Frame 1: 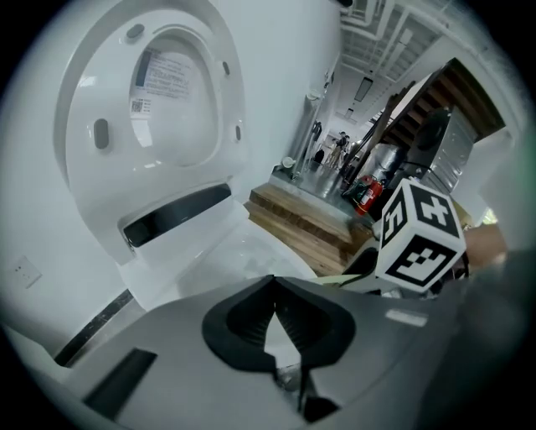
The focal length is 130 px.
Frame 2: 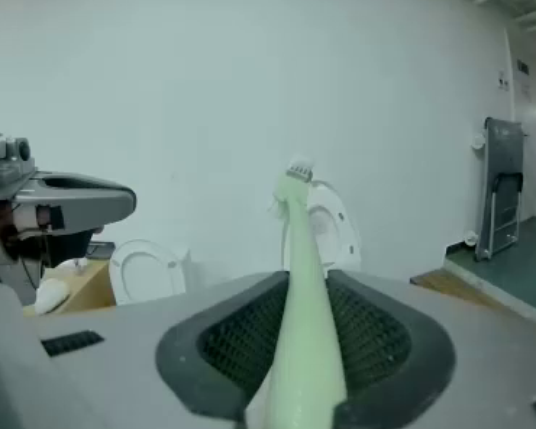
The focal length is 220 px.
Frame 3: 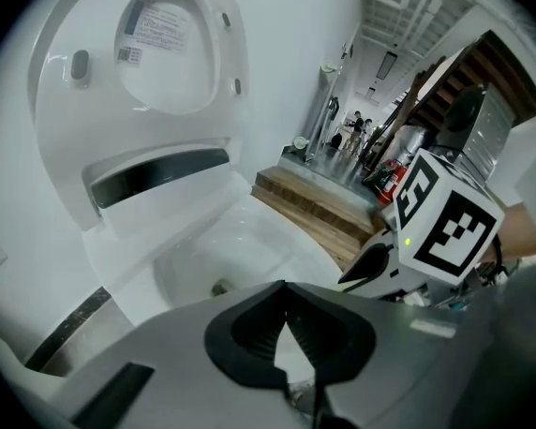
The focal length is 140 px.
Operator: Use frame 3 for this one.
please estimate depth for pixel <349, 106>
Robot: 3.469 m from the camera.
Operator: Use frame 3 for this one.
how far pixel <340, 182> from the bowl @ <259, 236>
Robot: I get 1.169 m.
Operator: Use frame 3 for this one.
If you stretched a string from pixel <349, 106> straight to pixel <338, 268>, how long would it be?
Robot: Just about 5.425 m.
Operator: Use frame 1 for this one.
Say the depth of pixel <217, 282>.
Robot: It's roughly 0.427 m from the lens.
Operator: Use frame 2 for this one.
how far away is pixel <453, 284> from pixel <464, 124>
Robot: Somewhere around 1.234 m.
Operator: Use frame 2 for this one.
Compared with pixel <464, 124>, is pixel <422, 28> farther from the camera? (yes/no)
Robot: No
